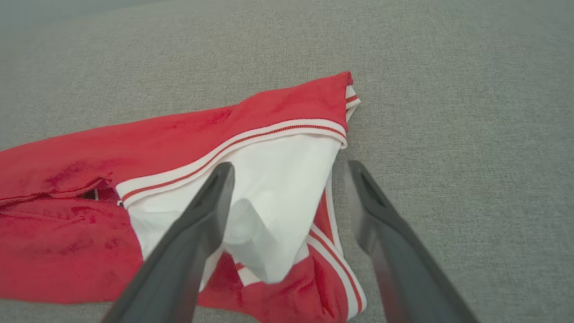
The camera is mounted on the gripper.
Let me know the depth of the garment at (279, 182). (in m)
0.156
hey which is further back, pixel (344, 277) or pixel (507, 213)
pixel (507, 213)
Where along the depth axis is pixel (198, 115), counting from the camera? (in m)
0.233
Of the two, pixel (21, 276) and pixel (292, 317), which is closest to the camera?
pixel (292, 317)
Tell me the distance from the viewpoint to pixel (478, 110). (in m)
0.212
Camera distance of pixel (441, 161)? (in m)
0.197
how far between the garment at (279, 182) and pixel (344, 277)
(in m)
0.059
